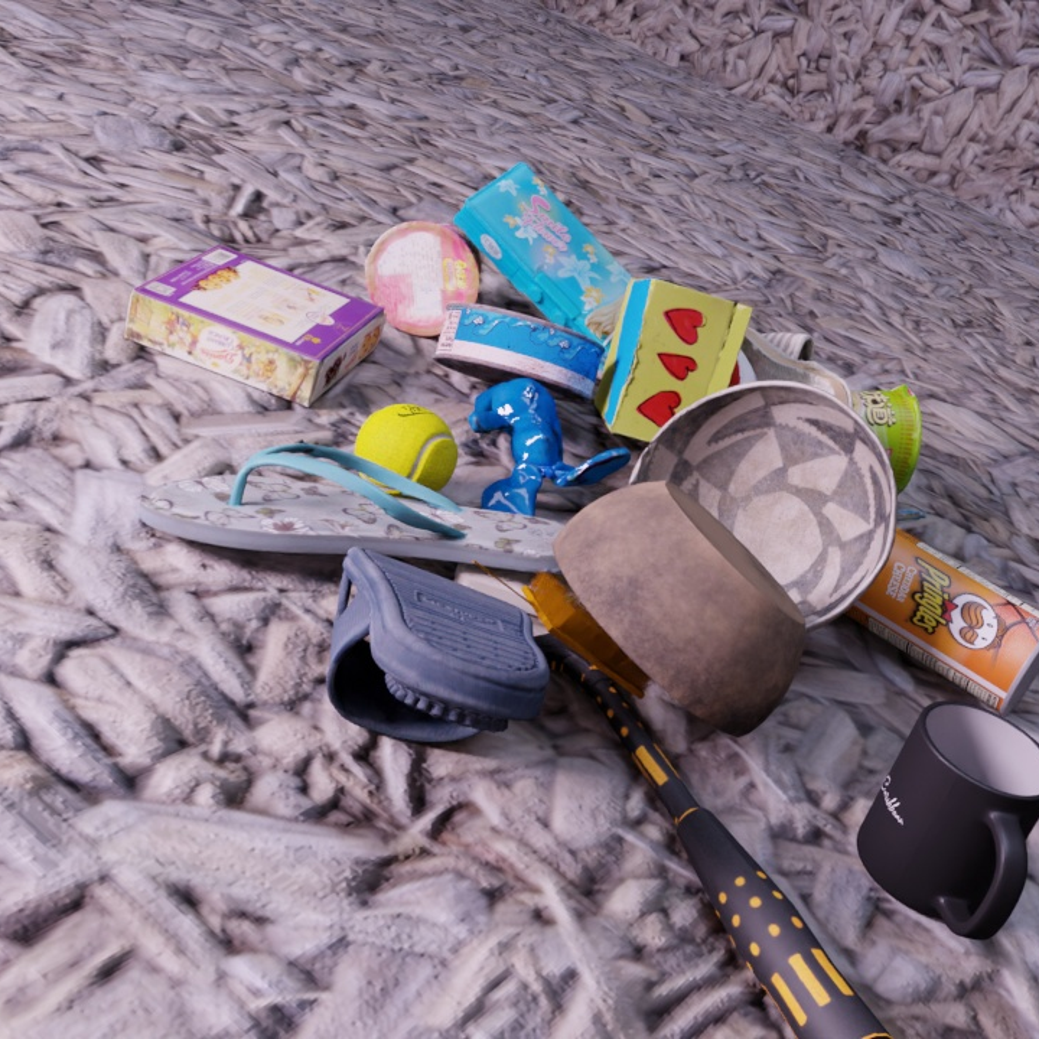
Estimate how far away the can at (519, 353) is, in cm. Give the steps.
Opposite edges: (439, 333), (599, 374)
True size across the line of sight: about 13.0 cm
Size in pixels = sqrt((599 - 439)^2 + (374 - 333)^2) = 165 px
Focal length: about 1320 px
Depth = focal length * true size / size in pixels = 1320 * 13.0 / 165 = 104.0 cm
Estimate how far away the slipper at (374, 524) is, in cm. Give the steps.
Opposite edges: (143, 495), (562, 527)
True size across the line of sight: about 25.6 cm
Size in pixels = sqrt((562 - 143)^2 + (527 - 495)^2) = 420 px
Depth = focal length * true size / size in pixels = 1320 * 25.6 / 420 = 80.5 cm
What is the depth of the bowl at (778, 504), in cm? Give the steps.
Opposite edges: (679, 411), (880, 572)
True size across the line of sight: about 17.4 cm
Size in pixels = sqrt((880 - 679)^2 + (572 - 411)^2) = 258 px
Depth = focal length * true size / size in pixels = 1320 * 17.4 / 258 = 89.0 cm
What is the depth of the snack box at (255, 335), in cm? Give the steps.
Opposite edges: (145, 281), (360, 362)
True size across the line of sight: about 17.5 cm
Size in pixels = sqrt((360 - 145)^2 + (362 - 281)^2) = 230 px
Depth = focal length * true size / size in pixels = 1320 * 17.5 / 230 = 100.4 cm
